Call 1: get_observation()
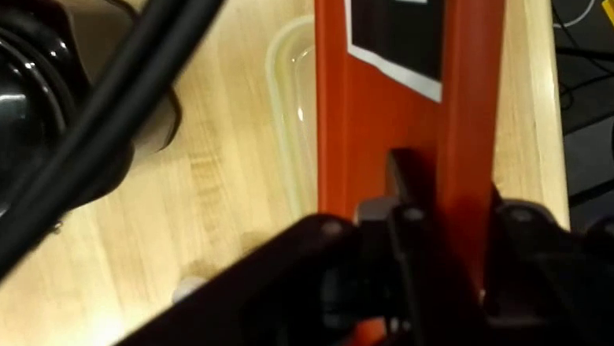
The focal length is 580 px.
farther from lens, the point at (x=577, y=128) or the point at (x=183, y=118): point at (x=577, y=128)
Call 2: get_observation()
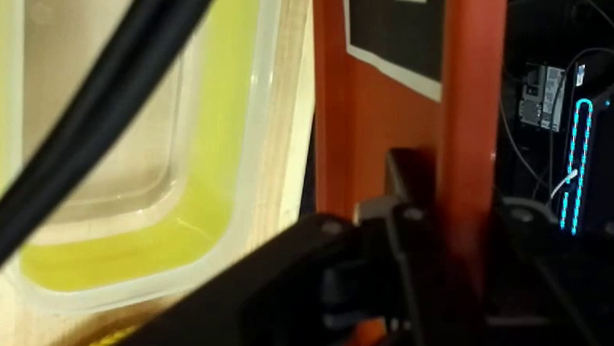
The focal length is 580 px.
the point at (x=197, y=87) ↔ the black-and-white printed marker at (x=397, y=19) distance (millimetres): 197
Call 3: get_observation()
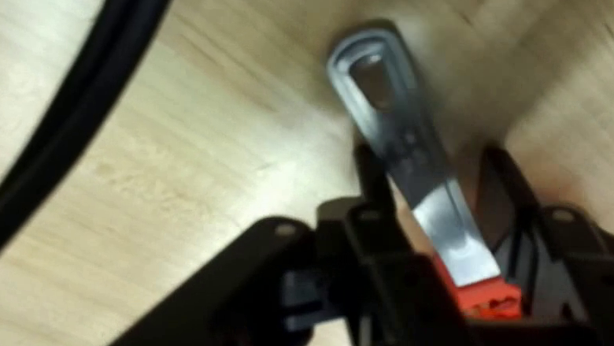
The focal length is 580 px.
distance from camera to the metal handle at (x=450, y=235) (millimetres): 170
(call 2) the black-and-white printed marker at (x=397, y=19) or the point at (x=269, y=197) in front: black-and-white printed marker at (x=397, y=19)
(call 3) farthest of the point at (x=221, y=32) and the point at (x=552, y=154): point at (x=552, y=154)
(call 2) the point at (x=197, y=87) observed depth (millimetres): 322
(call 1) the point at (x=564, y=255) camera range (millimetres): 104
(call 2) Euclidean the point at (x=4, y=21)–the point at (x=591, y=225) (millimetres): 902
